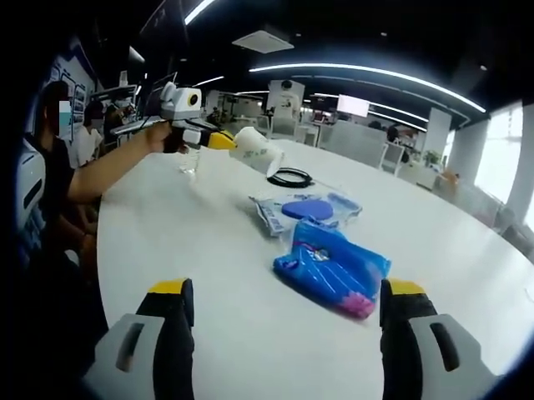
- Is the cup wider than 10 cm across? (yes/no)
- No.
- How far should the cup at x=259, y=153 move left/right, up/down and forward/back, in the camera's frame, to reach where the crinkly blue plastic bag at x=340, y=272 is? A rough figure will do.
- Right 11 cm; down 16 cm; back 10 cm.
